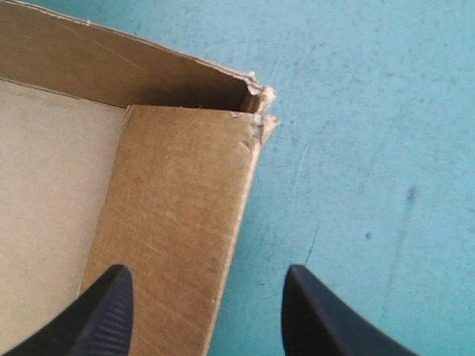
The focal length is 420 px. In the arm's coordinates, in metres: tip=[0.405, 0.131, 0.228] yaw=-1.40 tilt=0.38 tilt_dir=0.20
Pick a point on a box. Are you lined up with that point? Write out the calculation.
Box: pixel (53, 106)
Where the gripper would land: (205, 283)
Gap right in the picture ≈ -0.096 m
Gap up in the picture ≈ 0.080 m
Picture right, in the arm's axes = (cos(yaw), sin(yaw)) = (cos(-1.40), sin(-1.40)) = (0.170, -0.985)
Picture up, in the arm's axes = (-sin(yaw), cos(yaw)) = (0.985, 0.170)
Move = gap right · picture right + gap up · picture up = -0.096 · (0.170, -0.985) + 0.080 · (0.985, 0.170) = (0.062, 0.108) m
Goal = tip + move = (0.405, 0.131) + (0.062, 0.108) = (0.467, 0.239) m
Distance to move = √(0.062² + 0.108²) = 0.125 m
Lined up (within 0.02 m)? 0.125 ≥ 0.02, so no
